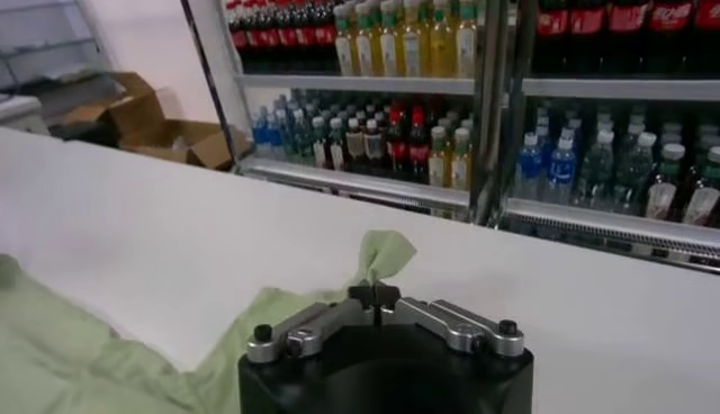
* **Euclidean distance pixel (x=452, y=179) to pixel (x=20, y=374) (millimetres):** 1025
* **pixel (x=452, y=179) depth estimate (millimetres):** 1129
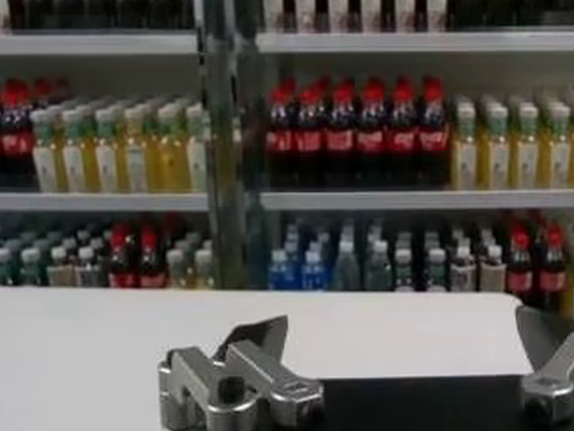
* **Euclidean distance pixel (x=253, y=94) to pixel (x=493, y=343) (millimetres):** 949
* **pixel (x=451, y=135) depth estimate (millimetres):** 1323
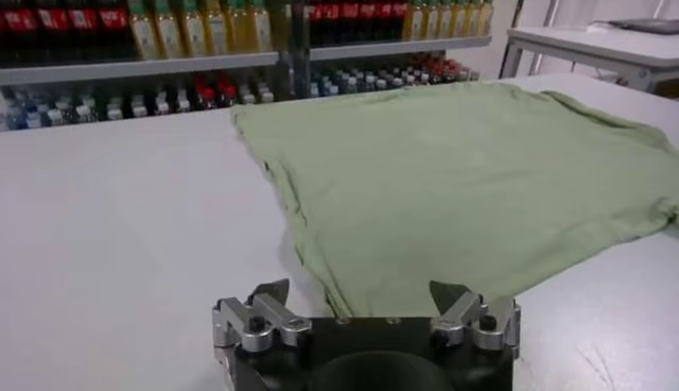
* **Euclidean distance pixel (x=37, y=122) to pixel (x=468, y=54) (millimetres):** 2132
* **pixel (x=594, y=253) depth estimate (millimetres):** 316
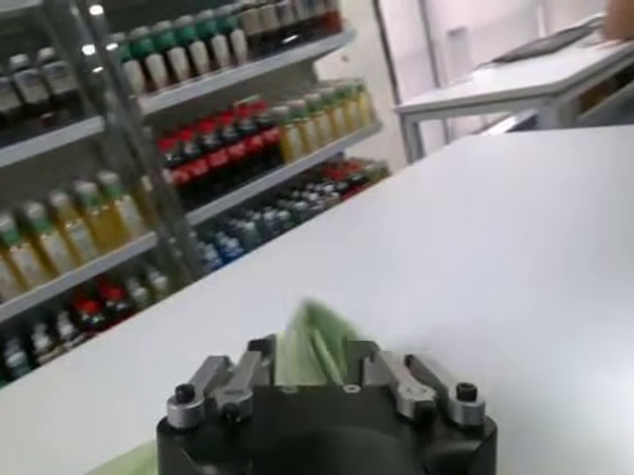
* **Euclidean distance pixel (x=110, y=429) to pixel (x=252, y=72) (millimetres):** 1234
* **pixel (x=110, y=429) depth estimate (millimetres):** 376
